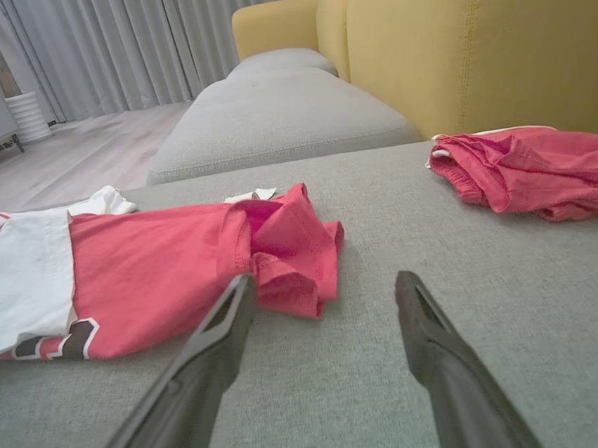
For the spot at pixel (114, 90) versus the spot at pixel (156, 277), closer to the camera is the spot at pixel (156, 277).
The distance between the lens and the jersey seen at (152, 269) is 9 inches.
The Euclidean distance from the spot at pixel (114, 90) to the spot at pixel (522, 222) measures 161 inches.
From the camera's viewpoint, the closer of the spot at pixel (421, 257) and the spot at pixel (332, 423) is the spot at pixel (332, 423).
